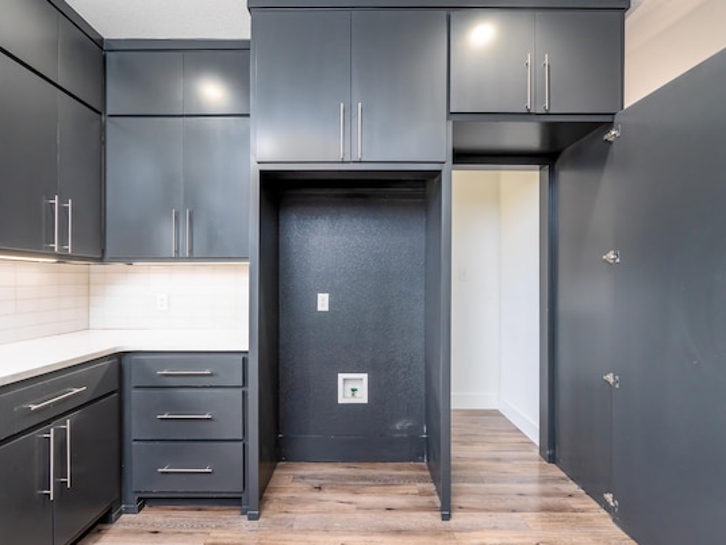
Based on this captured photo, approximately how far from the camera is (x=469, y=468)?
8.89ft

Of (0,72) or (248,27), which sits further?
(248,27)

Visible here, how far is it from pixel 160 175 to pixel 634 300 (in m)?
2.53

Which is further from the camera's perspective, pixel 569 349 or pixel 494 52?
pixel 569 349

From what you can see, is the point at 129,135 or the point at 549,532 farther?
the point at 129,135

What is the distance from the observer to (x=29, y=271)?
91.3 inches

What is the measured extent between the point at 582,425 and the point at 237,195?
2.35m

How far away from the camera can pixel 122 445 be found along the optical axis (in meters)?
2.16

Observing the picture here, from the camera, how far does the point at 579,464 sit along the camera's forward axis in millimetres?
2491

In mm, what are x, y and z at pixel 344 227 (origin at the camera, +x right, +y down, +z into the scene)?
(-124, -290, 2825)

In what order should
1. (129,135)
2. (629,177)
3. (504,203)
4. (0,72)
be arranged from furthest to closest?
1. (504,203)
2. (129,135)
3. (629,177)
4. (0,72)

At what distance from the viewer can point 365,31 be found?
7.05 ft

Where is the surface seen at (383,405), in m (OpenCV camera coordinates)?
(0.13, 0.87, 2.82)

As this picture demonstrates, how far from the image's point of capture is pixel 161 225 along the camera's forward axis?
2463mm

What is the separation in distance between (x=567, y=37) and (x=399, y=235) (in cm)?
137

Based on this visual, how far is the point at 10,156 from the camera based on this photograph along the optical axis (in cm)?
178

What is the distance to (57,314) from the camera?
250 centimetres

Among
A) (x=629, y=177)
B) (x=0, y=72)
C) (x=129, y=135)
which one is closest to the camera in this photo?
(x=0, y=72)

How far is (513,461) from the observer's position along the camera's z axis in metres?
2.81

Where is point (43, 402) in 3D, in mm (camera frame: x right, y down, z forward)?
(-1214, 494, 1630)

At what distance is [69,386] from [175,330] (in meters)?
0.98

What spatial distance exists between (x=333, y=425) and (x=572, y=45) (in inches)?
99.5

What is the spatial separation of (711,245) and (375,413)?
199 cm
